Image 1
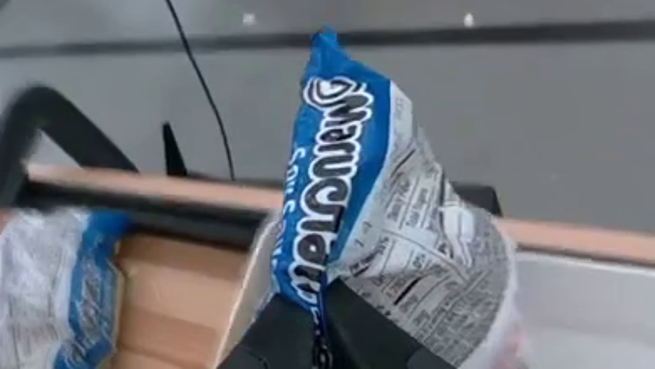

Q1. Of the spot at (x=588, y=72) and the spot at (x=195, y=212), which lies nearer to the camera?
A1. The spot at (x=195, y=212), by the look of it.

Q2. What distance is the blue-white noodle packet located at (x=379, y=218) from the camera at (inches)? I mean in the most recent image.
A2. 4.4 inches, roughly.

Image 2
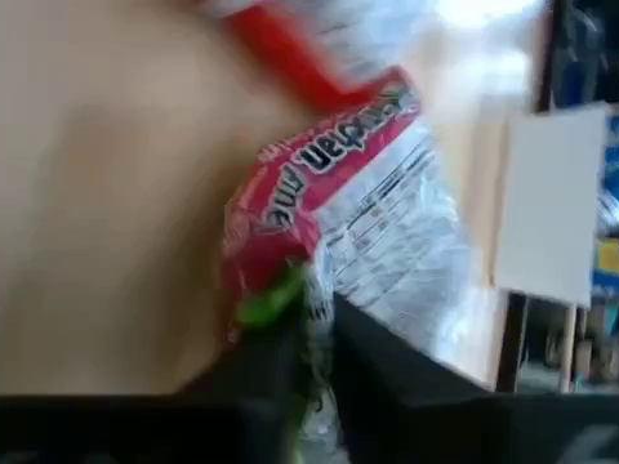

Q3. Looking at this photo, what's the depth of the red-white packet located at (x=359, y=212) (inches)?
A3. Approximately 5.0 inches.

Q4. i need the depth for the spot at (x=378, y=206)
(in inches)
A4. It's about 5.3 inches away.

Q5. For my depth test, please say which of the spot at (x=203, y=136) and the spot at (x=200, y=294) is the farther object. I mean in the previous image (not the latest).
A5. The spot at (x=203, y=136) lies farther out.

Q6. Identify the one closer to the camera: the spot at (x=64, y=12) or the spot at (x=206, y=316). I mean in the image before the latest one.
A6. It looks like the spot at (x=206, y=316) is nearer.

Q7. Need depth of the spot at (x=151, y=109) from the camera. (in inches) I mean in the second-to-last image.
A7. The spot at (x=151, y=109) sits about 70.1 inches away.

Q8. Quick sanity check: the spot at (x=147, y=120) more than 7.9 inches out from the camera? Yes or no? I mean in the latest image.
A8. no

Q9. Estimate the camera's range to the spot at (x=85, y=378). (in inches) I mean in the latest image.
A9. Its depth is about 3.5 inches.

